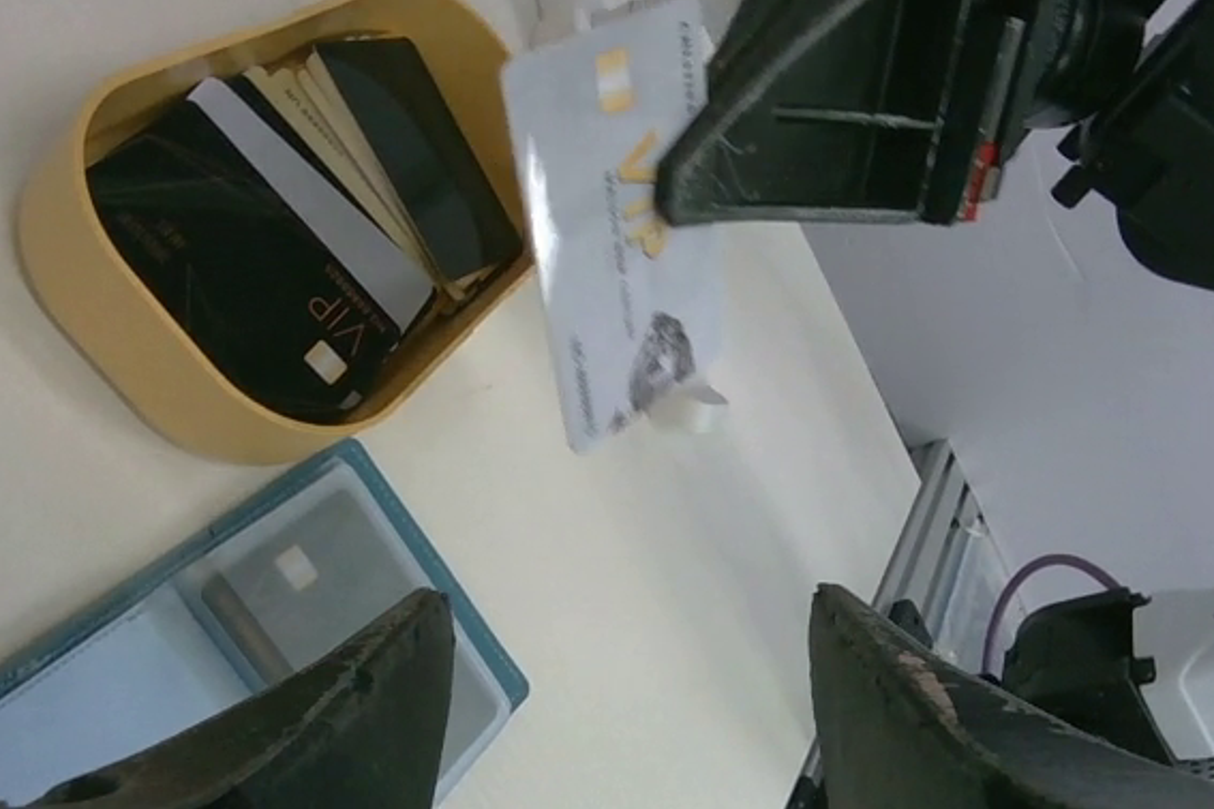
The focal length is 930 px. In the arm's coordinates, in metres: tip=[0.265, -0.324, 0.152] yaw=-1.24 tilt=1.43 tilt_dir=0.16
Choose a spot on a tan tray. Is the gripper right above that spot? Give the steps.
Tan tray: at (93, 294)
Where the gripper would land: (209, 734)
Error right in the picture ≈ -0.062 m
Error up in the picture ≈ 0.086 m
Picture right, in the arm's axes = (cos(yaw), sin(yaw)) = (cos(-1.24), sin(-1.24)) = (0.325, -0.946)
Picture up, in the arm's axes = (-sin(yaw), cos(yaw)) = (0.946, 0.325)
Move = error right × picture right + error up × picture up = -0.062 × (0.325, -0.946) + 0.086 × (0.946, 0.325) = (0.061, 0.087) m
Target = tip + move = (0.265, -0.324) + (0.061, 0.087) = (0.326, -0.237) m
Length of the move = √(0.061² + 0.087²) = 0.106 m
Lined up (within 0.02 m)? 0.106 ≥ 0.02, so no
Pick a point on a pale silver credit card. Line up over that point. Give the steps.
Pale silver credit card: at (602, 90)
Where the gripper would land: (209, 734)
Error right in the picture ≈ -0.016 m, after correcting for the viewing angle (in raw pixels, the point is right of the landing spot)
Error up in the picture ≈ 0.099 m
Picture right, in the arm's axes = (cos(yaw), sin(yaw)) = (cos(-1.24), sin(-1.24)) = (0.325, -0.946)
Picture up, in the arm's axes = (-sin(yaw), cos(yaw)) = (0.946, 0.325)
Move = error right × picture right + error up × picture up = -0.016 × (0.325, -0.946) + 0.099 × (0.946, 0.325) = (0.088, 0.047) m
Target = tip + move = (0.265, -0.324) + (0.088, 0.047) = (0.353, -0.277) m
Length of the move = √(0.088² + 0.047²) = 0.100 m
Already lined up (within 0.02 m)? 0.100 ≥ 0.02, so no
